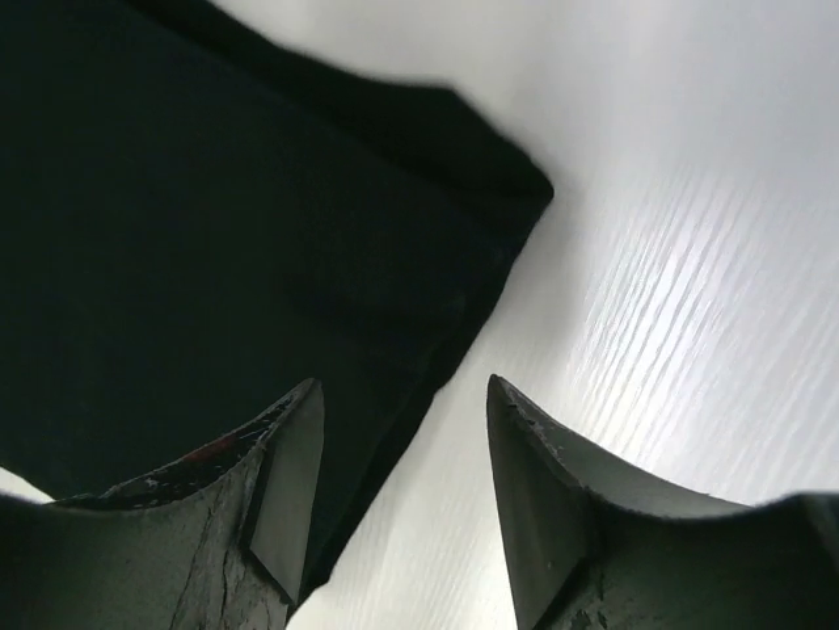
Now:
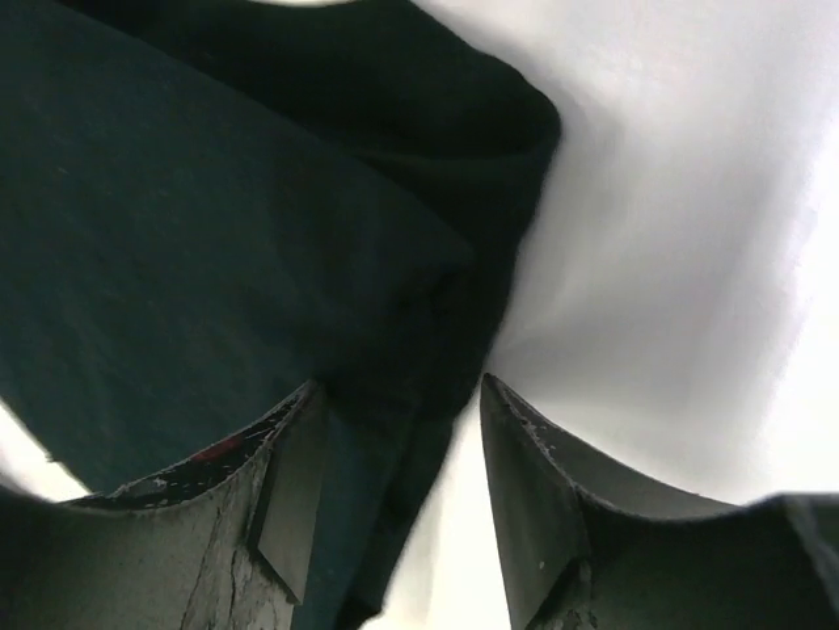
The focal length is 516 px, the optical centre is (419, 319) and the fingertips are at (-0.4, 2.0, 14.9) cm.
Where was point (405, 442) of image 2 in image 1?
[403, 406]
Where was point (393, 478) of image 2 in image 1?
[383, 440]
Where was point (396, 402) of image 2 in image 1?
[403, 372]
